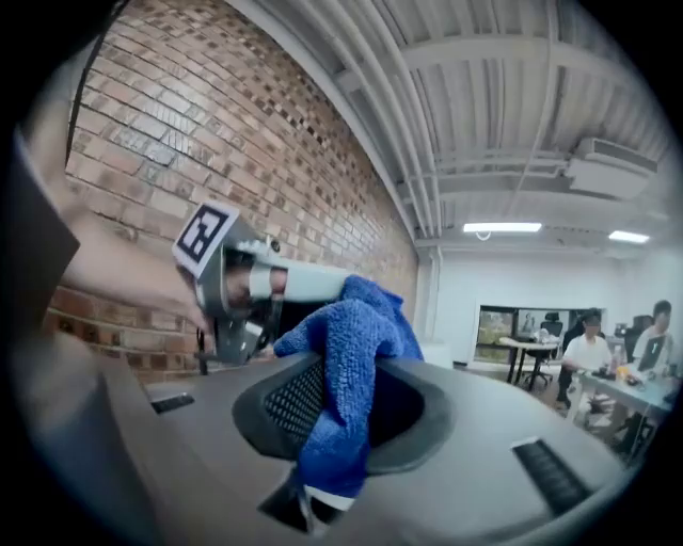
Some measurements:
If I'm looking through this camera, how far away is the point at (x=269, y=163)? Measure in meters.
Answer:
0.531 meters.
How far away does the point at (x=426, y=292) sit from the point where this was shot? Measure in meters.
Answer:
3.365 meters.
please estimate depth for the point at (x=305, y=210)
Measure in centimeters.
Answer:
70.6 centimeters.
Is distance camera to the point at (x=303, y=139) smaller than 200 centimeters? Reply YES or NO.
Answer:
YES.
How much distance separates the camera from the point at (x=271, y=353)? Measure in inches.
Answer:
22.3 inches.
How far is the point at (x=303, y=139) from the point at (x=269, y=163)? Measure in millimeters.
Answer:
282 millimeters.
